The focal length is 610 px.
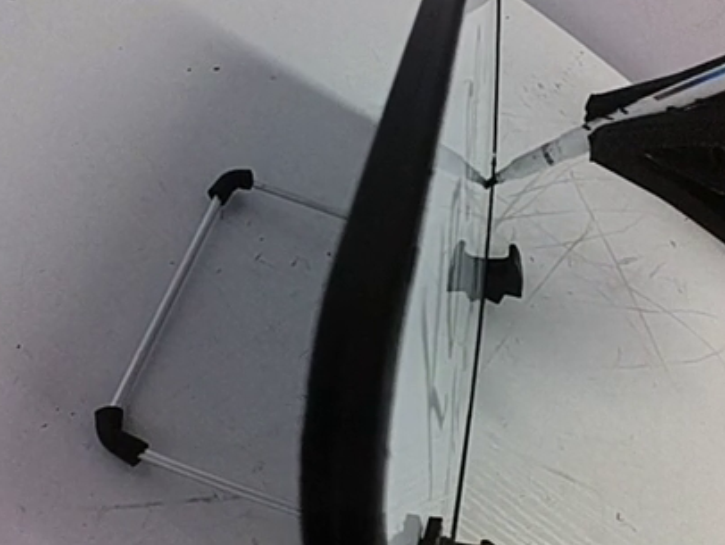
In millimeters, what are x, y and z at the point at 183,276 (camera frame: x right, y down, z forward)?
(-85, 2, 279)

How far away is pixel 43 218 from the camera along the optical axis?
0.871ft

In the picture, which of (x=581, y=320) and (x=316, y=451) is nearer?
(x=316, y=451)

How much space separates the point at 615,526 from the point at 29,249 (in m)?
0.321

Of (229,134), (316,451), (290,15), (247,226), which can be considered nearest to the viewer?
(316,451)

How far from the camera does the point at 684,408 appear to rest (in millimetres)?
350

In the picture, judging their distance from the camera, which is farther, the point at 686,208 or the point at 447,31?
the point at 686,208

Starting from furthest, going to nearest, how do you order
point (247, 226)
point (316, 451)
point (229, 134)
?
1. point (229, 134)
2. point (247, 226)
3. point (316, 451)

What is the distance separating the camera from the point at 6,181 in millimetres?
268

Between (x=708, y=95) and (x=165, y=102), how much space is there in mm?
285

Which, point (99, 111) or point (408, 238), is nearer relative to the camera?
point (408, 238)

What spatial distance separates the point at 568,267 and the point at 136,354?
0.270 metres

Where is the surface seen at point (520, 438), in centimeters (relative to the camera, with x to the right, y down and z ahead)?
(7.9, 8.5, 29.4)

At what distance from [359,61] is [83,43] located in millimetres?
198

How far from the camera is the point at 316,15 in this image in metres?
0.447

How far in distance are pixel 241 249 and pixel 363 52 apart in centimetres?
21.5

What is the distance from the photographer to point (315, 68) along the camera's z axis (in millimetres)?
406

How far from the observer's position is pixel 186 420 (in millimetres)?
241

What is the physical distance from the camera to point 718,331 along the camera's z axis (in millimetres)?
409

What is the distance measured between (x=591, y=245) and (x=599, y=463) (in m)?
0.165

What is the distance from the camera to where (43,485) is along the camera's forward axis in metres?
0.203

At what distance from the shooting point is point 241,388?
0.848ft

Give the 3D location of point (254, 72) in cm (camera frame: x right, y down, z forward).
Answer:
(-7.2, -13.0, 38.0)
